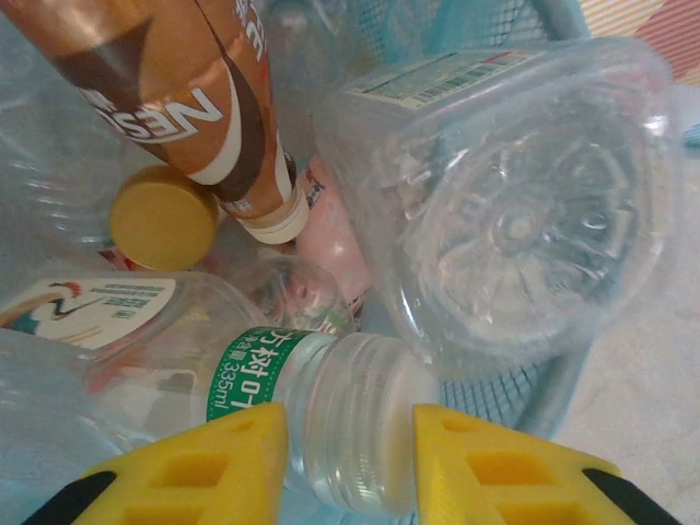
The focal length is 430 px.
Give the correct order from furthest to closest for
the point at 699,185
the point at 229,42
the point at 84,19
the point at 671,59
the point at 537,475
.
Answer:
1. the point at 699,185
2. the point at 671,59
3. the point at 229,42
4. the point at 84,19
5. the point at 537,475

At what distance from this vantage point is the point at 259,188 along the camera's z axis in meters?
0.152

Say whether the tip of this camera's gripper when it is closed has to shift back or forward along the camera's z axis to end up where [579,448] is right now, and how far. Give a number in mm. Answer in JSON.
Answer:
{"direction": "forward", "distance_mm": 293}

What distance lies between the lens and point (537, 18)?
130 mm

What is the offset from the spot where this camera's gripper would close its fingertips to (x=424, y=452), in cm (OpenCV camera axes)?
(1.3, -0.2, -1.7)

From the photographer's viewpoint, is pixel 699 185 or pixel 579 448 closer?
pixel 579 448

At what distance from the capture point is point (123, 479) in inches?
2.40

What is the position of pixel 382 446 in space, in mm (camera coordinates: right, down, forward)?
(8, 39, 91)

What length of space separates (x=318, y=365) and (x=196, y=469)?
0.131 feet

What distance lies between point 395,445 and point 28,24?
0.378ft

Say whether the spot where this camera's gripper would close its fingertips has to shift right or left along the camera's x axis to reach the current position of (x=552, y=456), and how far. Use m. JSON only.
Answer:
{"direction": "right", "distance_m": 0.032}

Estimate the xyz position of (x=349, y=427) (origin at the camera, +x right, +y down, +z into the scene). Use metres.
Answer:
(0.001, 0.036, 0.095)

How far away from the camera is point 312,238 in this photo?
0.196m

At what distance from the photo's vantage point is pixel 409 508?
95mm

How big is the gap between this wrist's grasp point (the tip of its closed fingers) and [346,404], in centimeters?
0.6

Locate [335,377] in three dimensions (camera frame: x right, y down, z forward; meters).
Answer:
(-0.002, 0.027, 0.102)

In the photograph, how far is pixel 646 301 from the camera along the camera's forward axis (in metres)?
0.436

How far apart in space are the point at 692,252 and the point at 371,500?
529mm

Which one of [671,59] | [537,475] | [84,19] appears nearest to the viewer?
[537,475]

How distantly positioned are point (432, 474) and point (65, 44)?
0.368 feet

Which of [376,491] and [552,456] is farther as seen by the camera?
[376,491]

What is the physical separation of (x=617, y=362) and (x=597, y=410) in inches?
2.08

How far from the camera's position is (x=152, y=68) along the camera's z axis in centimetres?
10.1

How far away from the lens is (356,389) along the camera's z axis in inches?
3.88

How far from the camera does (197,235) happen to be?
15.7 cm

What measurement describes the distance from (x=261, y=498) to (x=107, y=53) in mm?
97

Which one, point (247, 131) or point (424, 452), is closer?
point (424, 452)
